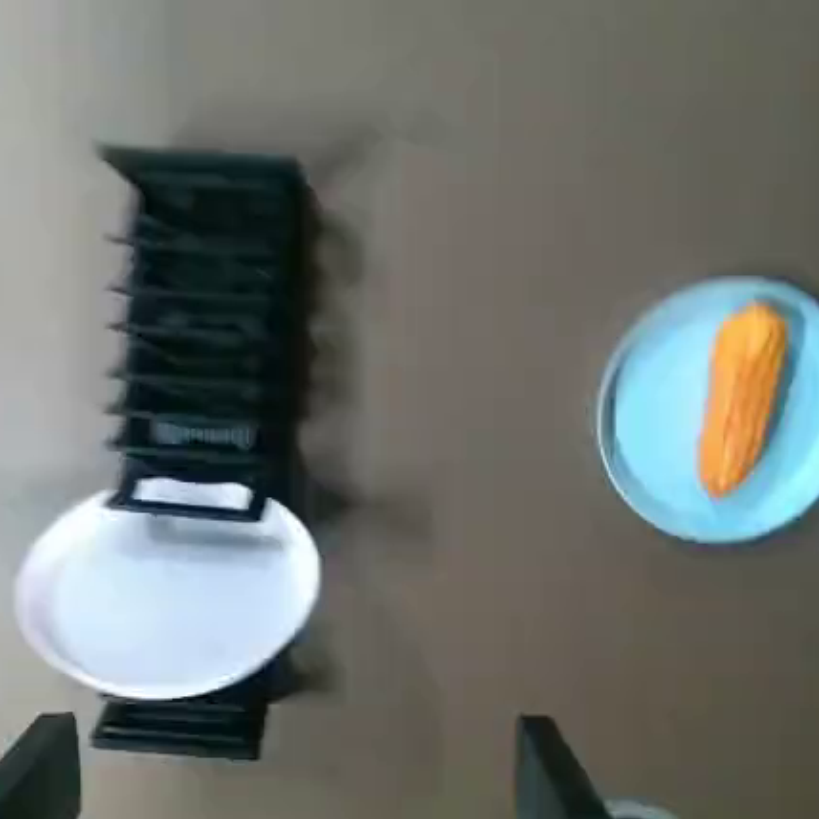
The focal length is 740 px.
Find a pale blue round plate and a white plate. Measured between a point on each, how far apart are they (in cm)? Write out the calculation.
Pale blue round plate: pixel (653, 387), depth ~ 53.3 cm
White plate: pixel (146, 607), depth ~ 47.3 cm
Gap in the image plane ~ 37.9 cm
Depth gap = 53.3 - 47.3 = 6.0 cm
Distance = sqrt(gap in the image plane**2 + depth gap**2) = sqrt(37.9**2 + 6.0**2) = 38.4 cm
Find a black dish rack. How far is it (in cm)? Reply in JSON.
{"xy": [211, 374], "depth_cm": 50.5}
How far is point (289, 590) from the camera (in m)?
0.480
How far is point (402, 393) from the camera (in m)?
0.538
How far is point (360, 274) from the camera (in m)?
0.522
